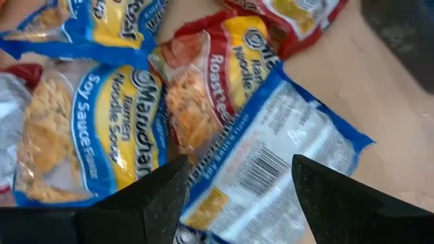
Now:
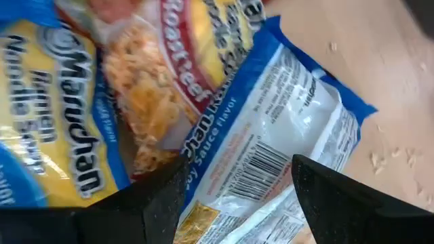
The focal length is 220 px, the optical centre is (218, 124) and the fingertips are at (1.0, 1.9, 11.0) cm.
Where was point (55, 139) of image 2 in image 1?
[129, 140]
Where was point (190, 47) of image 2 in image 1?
[225, 87]
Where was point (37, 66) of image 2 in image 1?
[127, 92]
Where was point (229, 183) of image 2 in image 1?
[239, 176]
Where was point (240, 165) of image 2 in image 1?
[248, 163]
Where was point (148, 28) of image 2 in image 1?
[198, 73]
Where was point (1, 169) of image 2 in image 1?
[93, 157]
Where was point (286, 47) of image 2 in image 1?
[289, 83]
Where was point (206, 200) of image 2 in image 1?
[221, 187]
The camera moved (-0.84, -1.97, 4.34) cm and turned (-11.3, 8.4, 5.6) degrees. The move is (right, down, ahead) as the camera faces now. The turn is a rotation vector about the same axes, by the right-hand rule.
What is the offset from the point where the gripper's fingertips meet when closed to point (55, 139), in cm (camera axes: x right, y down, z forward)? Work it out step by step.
Match in image 1: (129, 140)
Lens distortion: small
With the camera's turn undone = (129, 140) rotated by (11.3, -8.4, -5.6) degrees = (89, 107)
Shift in x = 89 - 55 = 34 px
Pixels from centre = 89 - 218 = -129 px
Depth = (focal length · move right - pixels from centre · move ahead) / shift = (220 · (-0.84) - (-129) · 4.34) / 34 = (-184.8 - (-559.86)) / 34 = 375.06 / 34 = 11.0 cm
Right of the camera ≈ -8.3 cm
Down from the camera ≈ 0.8 cm
Offset = (right, down, depth) - fingertips = (-8.3, 0.8, 11.0) - (1.0, 1.9, 11.0) = (-9.3, -1.1, 0.0) cm
Between the fingers? no
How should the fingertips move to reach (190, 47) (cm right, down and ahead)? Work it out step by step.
Match in image 1: (225, 87)
Lens distortion: small
With the camera's turn undone = (225, 87) rotated by (11.3, -8.4, -5.6) degrees = (186, 41)
Shift in y = 41 - 47 = -6 px, too small to triangulate
Depth ≈ 12.0 cm
Right of the camera = (x - centre x) · depth / focal length = (190 - 218) · 12.0 / 220 = -1.5 cm
Down from the camera = (y - centre y) · depth / focal length = (47 - 124) · 12.0 / 220 = -4.2 cm
Offset = (right, down, depth) - fingertips = (-1.5, -4.2, 12.0) - (1.0, 1.9, 11.0) = (-2.5, -6.1, 1.0) cm
Between the fingers? no
